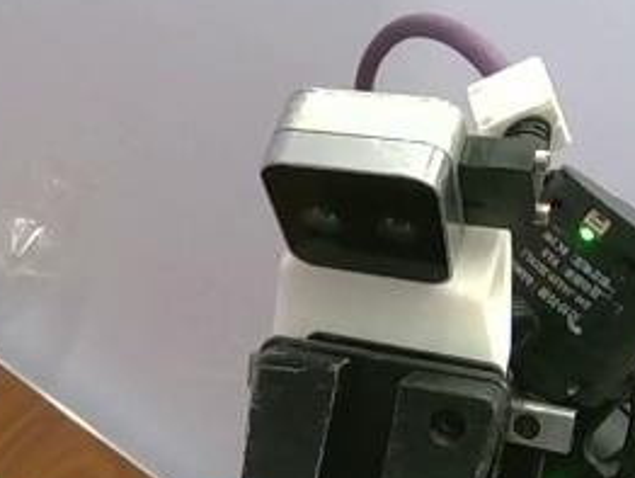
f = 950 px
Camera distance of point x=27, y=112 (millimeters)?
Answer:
It's roughly 906 millimeters from the lens.
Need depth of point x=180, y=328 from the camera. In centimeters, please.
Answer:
It's roughly 92.1 centimeters from the lens.
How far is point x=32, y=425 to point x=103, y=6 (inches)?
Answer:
approx 15.2 inches
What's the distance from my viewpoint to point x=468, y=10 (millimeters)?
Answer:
820 millimeters or so.
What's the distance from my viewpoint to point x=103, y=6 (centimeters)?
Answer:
87.4 centimeters or so.
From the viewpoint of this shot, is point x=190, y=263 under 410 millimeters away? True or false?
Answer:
False
